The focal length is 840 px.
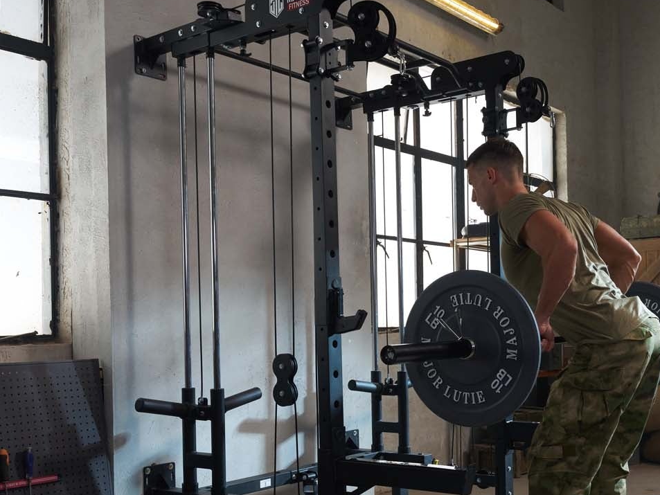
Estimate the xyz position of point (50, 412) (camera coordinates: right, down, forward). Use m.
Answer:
(-0.98, 0.59, 3.03)

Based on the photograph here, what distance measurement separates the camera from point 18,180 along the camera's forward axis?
11.1ft

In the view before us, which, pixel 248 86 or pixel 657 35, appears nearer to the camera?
pixel 248 86

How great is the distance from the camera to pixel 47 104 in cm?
350

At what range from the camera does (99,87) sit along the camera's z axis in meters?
3.34

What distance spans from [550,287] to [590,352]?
1.09 ft

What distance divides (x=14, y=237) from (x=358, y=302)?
1688 millimetres

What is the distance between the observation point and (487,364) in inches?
102

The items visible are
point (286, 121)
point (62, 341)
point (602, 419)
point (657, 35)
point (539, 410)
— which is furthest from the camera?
point (657, 35)

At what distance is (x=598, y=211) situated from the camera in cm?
706

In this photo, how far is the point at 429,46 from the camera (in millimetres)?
5328

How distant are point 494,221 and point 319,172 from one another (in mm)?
1308

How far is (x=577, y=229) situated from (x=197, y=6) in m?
1.78

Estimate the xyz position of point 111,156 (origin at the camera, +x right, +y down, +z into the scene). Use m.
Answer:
(-0.81, -0.34, 3.30)

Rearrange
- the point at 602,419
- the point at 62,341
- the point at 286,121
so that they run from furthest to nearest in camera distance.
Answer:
1. the point at 286,121
2. the point at 62,341
3. the point at 602,419

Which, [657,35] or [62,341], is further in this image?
[657,35]

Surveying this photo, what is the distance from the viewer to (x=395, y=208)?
5.17 metres

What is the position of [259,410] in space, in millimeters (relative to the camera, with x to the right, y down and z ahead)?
(-311, 733, 3762)

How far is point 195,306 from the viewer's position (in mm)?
3550

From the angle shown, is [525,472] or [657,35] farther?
[657,35]

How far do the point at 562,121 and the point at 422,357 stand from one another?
459 cm

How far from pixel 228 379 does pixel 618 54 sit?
537 cm

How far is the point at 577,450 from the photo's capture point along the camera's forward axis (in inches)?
103
